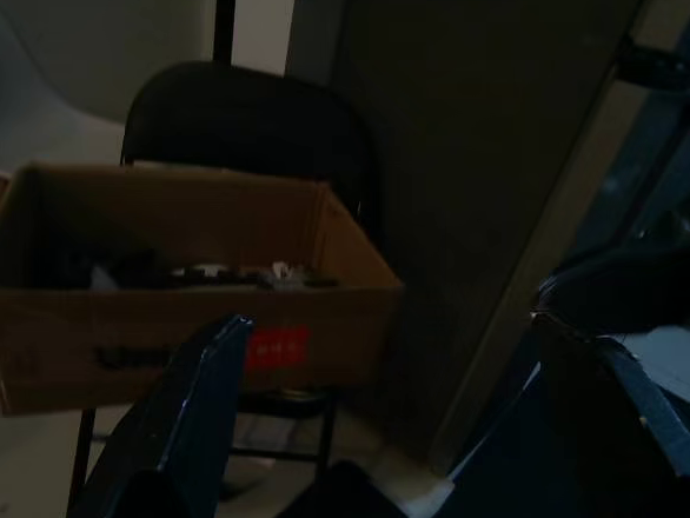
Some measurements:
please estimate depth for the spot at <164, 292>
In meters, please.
0.552 meters
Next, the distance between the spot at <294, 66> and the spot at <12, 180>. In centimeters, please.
52.0 centimeters
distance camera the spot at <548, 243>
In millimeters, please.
792 millimeters
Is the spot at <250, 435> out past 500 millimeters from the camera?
yes
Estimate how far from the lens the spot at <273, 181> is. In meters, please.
0.870 meters
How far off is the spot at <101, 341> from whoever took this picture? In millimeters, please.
561 millimeters
